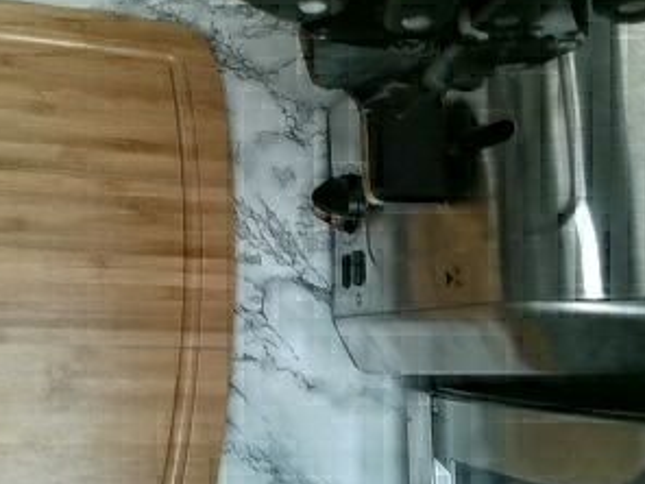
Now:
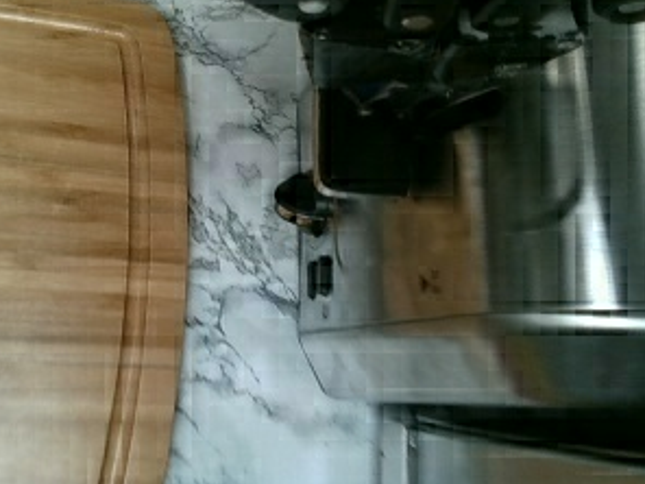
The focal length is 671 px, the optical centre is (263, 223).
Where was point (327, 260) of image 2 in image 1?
[360, 254]
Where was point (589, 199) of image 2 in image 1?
[583, 210]
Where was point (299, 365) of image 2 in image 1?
[334, 344]
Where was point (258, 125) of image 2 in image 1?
[290, 132]
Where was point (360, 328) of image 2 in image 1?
[391, 313]
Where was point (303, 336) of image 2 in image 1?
[339, 320]
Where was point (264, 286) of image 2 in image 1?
[301, 276]
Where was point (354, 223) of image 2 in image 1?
[384, 223]
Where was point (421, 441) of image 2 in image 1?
[443, 407]
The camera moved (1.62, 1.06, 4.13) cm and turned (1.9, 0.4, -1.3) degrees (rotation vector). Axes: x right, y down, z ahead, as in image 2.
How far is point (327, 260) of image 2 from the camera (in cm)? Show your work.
Match in image 1: (360, 254)
Lens distortion: small
Without the rotation = (360, 254) rotated by (-1.9, -0.4, 1.3) degrees = (354, 278)
Shift in x = 354 - 327 = 27 px
Pixels from centre = 354 - 263 = 91 px
Depth = (focal length * move right - pixels from centre * move ahead) / shift = (671 * 1.62 - 91 * 4.13) / 27 = (1087.02 - 375.83) / 27 = 711.19 / 27 = 26.3 cm
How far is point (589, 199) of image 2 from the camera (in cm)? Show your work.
Match in image 1: (583, 210)
Lens distortion: small
Without the rotation = (583, 210) rotated by (-1.9, -0.4, 1.3) degrees = (577, 239)
Shift in y = 239 - 199 = 40 px
Pixels from centre = 239 - 223 = 16 px
Depth = (focal length * move down - pixels from centre * move ahead) / shift = (671 * 1.06 - 16 * 4.13) / 40 = (711.26 - 66.08) / 40 = 645.18 / 40 = 16.1 cm
